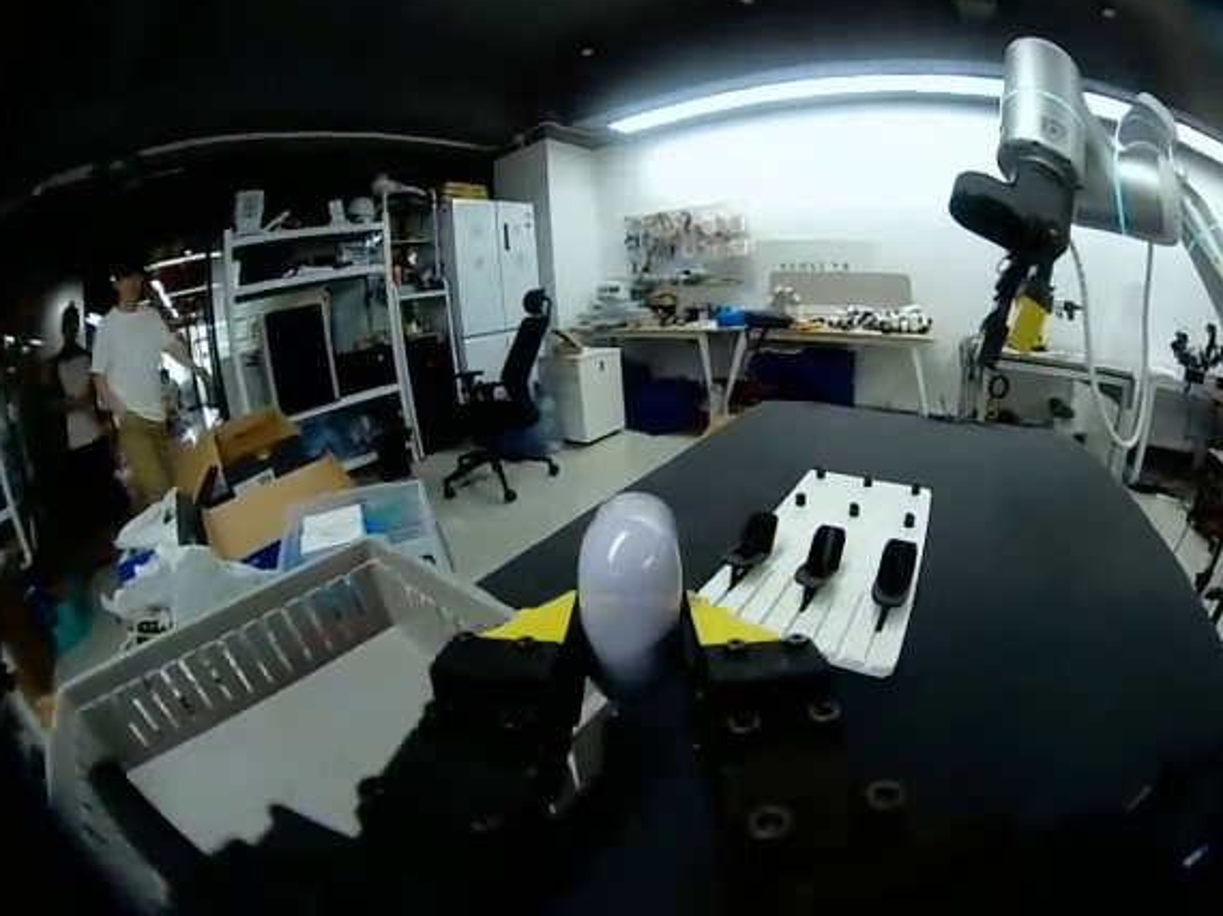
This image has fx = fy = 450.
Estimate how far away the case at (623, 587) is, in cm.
9.4
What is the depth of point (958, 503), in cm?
42.4
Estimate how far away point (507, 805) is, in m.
0.04
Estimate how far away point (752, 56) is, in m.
2.36
